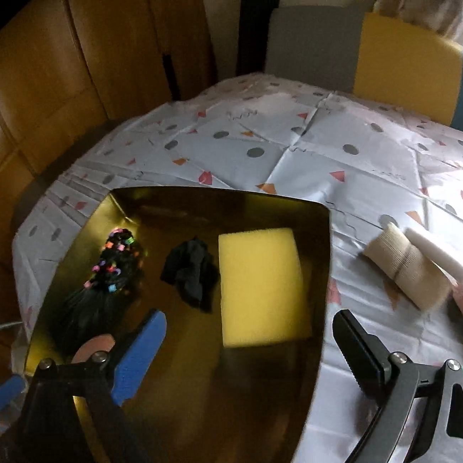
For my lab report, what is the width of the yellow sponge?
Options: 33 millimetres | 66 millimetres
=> 66 millimetres
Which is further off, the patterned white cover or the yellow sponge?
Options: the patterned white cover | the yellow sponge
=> the patterned white cover
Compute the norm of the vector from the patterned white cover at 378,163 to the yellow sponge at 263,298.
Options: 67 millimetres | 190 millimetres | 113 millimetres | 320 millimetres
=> 320 millimetres
